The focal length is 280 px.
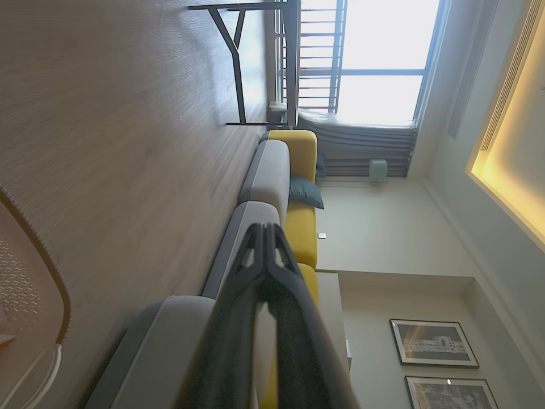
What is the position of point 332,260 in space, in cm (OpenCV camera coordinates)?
(55.2, 51.9, 259.7)

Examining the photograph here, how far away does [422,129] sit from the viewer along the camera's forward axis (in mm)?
3377

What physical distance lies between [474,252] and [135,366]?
2941 mm

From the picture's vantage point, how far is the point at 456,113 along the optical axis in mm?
3128

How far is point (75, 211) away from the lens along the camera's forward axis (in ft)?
2.006

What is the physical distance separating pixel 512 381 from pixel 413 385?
0.702 meters

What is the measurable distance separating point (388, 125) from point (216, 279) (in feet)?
10.051

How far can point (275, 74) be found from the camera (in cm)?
331.6

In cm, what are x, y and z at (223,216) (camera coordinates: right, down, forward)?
(-30.9, 7.4, 172.6)

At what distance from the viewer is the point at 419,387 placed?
1895mm

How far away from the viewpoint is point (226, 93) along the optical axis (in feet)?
5.642

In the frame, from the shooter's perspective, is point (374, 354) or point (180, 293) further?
point (374, 354)

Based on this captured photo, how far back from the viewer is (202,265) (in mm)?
1415

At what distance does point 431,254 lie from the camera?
262.4cm

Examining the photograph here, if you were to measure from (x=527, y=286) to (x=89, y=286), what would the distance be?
2.773 meters

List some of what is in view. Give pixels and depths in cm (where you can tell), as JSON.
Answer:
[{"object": "basket", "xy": [13, 273], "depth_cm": 38.7}, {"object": "dark-legged table", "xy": [252, 63]}]

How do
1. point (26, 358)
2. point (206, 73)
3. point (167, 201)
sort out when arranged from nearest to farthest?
1. point (26, 358)
2. point (167, 201)
3. point (206, 73)
